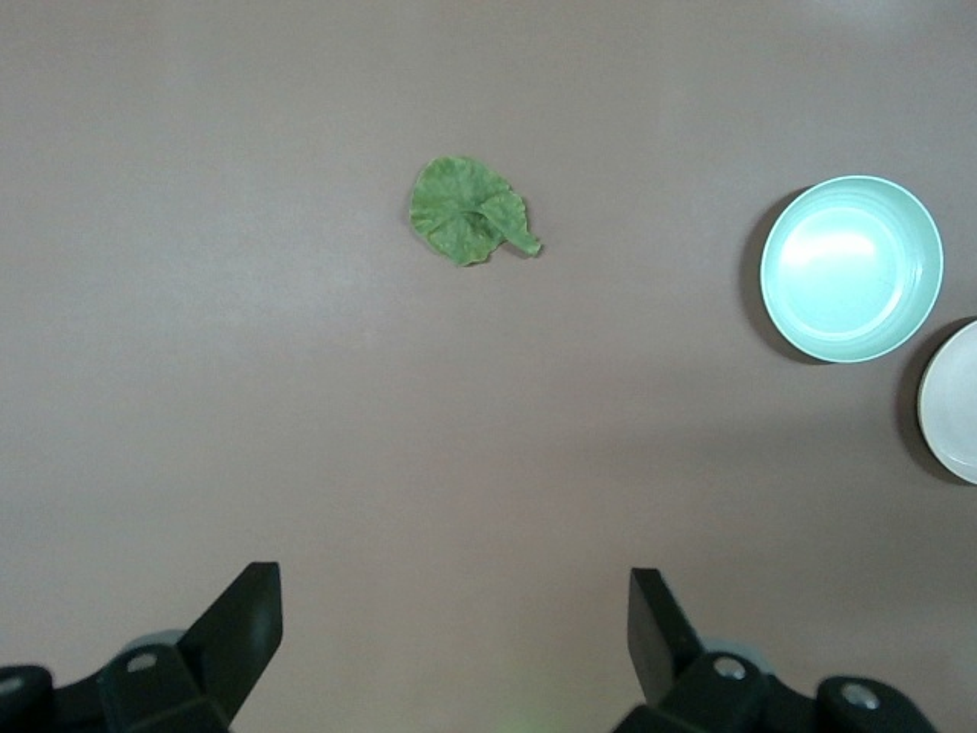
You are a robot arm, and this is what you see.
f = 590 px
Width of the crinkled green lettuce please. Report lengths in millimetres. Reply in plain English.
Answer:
In reality, the crinkled green lettuce is 123 millimeters wide.
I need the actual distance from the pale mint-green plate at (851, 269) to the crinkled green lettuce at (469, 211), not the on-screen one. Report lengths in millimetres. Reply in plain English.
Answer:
The Euclidean distance from the pale mint-green plate to the crinkled green lettuce measures 425 millimeters.
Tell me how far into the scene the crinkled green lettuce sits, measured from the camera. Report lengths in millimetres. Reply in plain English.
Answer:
The estimated depth of the crinkled green lettuce from the camera is 635 millimeters.
